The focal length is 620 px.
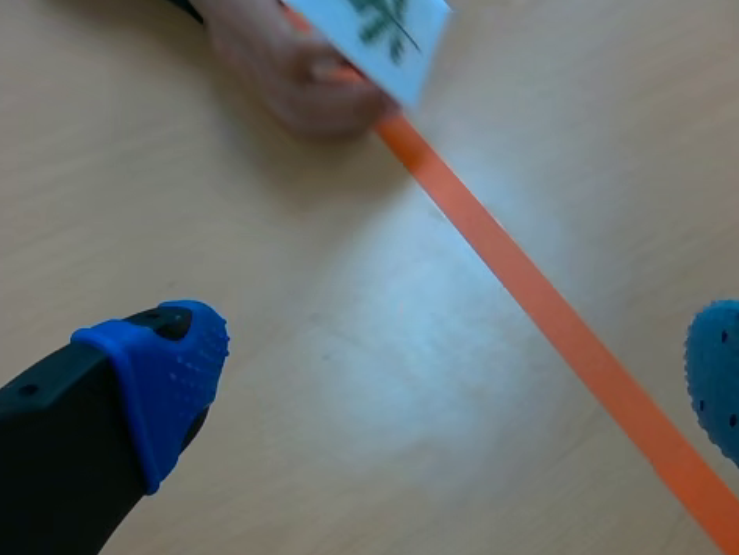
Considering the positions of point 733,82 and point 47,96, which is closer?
point 733,82

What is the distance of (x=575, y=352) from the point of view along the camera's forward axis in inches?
10.47

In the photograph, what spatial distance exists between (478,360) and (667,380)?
82mm

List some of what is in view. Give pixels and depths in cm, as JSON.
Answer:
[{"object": "block", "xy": [364, 7], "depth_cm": 26.3}]

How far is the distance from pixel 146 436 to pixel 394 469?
16.8cm

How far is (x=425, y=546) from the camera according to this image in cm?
23.2

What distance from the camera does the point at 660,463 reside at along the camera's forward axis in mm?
240

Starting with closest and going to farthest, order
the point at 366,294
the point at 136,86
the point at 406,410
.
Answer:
1. the point at 406,410
2. the point at 366,294
3. the point at 136,86

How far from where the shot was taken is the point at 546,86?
34.7 cm

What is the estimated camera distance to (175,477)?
253 mm

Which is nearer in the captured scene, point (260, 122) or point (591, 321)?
point (591, 321)

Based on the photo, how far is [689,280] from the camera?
279 mm

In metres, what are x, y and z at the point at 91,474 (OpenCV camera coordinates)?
(-0.038, 0.027, 0.085)

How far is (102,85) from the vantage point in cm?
37.1

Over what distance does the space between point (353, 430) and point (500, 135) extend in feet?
0.58

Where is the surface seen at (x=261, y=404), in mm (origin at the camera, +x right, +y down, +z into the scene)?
(-46, 55, 266)

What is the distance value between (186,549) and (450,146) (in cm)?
22.9

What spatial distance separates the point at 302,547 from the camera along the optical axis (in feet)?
0.77
